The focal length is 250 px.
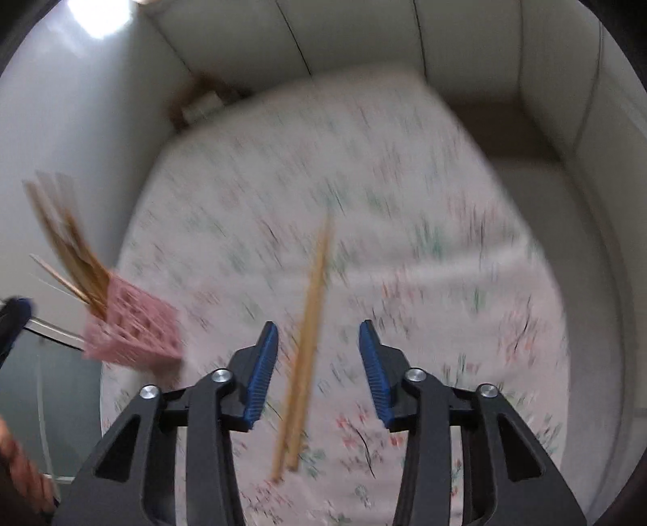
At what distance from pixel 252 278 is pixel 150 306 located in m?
0.12

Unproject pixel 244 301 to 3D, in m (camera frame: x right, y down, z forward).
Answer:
(-0.076, 0.033, 0.244)

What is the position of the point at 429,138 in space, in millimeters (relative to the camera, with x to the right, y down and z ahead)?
(135, -160, 254)

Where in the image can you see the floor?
[538,146]

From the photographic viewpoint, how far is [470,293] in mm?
178

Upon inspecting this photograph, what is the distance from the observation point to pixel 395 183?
0.802 feet

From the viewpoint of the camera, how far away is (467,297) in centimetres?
17.8

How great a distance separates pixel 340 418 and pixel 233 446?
0.362ft

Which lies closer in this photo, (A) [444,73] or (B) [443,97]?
(A) [444,73]

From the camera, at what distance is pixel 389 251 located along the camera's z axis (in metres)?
0.22

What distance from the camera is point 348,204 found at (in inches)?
9.95

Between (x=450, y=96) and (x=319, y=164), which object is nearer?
(x=319, y=164)

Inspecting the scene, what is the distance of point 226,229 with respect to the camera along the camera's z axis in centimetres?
29.3

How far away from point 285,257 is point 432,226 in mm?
146

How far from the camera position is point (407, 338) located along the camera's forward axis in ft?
0.60

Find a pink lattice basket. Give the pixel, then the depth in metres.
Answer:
(134, 328), 0.186 metres

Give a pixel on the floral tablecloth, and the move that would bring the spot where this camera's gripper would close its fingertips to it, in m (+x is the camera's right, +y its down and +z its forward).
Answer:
(364,194), offset (0.046, -0.114, 0.122)

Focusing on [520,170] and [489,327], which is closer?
[489,327]

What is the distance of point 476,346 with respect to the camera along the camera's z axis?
0.16 metres

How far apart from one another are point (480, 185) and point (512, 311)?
0.13 meters
